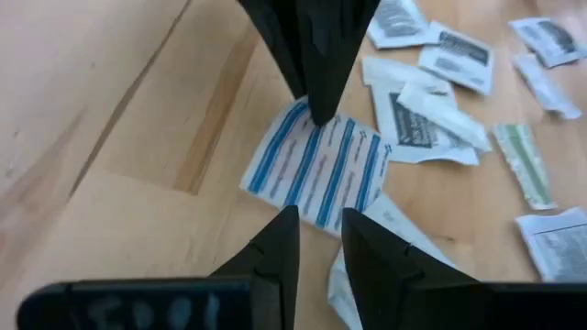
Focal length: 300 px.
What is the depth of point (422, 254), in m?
0.070
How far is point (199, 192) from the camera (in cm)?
12.3
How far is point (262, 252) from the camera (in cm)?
7.1
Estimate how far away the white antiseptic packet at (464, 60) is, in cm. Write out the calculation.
True size ≈ 4.7 cm
Edges: (429, 45), (492, 73)
Size in the image = √((492 - 429)² + (73 - 45)²) = 69 px
Depth = focal length · true size / size in the image = 300 · 4.7 / 69 = 20.4 cm
